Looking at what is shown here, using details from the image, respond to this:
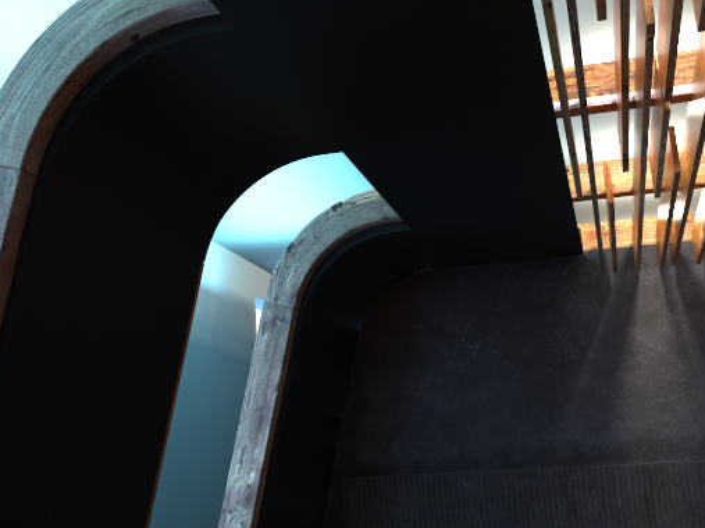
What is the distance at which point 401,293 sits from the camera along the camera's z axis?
8375 mm

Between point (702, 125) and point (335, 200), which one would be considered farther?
point (335, 200)

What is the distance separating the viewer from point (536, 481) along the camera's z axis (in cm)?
800

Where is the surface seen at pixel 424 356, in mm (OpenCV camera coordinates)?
(467, 604, 8277)

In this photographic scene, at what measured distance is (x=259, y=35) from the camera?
3.73m

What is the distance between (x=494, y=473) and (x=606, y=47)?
10.9 feet

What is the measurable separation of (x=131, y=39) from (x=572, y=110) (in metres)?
2.03

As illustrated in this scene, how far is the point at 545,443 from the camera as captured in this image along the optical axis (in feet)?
26.4

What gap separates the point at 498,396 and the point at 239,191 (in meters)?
3.50

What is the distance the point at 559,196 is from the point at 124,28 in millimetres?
3190

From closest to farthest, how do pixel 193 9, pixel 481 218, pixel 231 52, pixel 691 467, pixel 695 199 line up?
pixel 193 9 < pixel 231 52 < pixel 481 218 < pixel 691 467 < pixel 695 199

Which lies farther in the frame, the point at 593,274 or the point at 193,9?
the point at 593,274

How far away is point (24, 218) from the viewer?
368cm

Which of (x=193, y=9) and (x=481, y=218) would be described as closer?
(x=193, y=9)

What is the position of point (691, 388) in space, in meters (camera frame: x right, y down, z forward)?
(2.07, 0.75, 7.92)

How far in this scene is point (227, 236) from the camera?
928 cm

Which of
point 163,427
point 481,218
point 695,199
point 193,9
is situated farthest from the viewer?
point 695,199

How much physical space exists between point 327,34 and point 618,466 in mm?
4887

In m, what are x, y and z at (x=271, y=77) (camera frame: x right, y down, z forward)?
(-0.27, -0.64, 4.13)

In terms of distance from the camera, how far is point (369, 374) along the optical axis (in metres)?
8.33

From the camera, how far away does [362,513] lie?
8178 millimetres

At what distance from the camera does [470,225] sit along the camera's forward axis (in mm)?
6849

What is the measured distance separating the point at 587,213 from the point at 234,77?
565 cm
